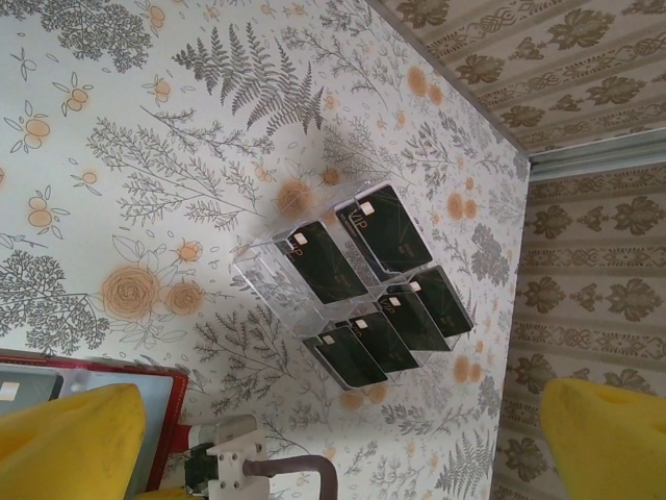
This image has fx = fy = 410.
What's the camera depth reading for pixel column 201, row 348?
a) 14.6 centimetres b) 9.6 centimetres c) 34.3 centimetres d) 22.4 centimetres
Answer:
c
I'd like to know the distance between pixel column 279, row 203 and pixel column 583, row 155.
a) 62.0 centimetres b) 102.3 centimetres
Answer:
a
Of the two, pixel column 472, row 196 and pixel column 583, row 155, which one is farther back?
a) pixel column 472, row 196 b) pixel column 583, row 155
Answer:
b
